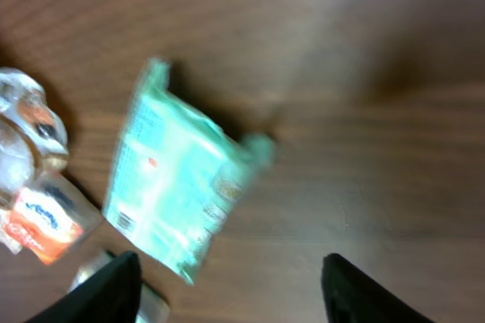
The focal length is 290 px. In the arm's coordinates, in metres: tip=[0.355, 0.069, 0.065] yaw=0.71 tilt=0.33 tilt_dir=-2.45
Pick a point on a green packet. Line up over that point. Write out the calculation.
Green packet: at (184, 170)
Where the gripper would land: (283, 172)
Offset right in the picture ≈ -0.045 m
Offset up in the picture ≈ 0.006 m
Picture right, in the arm's axes = (cos(yaw), sin(yaw)) = (cos(0.71), sin(0.71)) = (0.758, 0.652)
Picture up, in the arm's axes = (-sin(yaw), cos(yaw)) = (-0.652, 0.758)
Move = offset right × picture right + offset up × picture up = -0.045 × (0.758, 0.652) + 0.006 × (-0.652, 0.758) = (-0.038, -0.025) m
Target = tip + move = (0.355, 0.069) + (-0.038, -0.025) = (0.317, 0.044) m
Distance to move = √((-0.038)² + (-0.025)²) = 0.045 m
Lined up to begin with (within 0.02 m)? 0.045 ≥ 0.02, so no
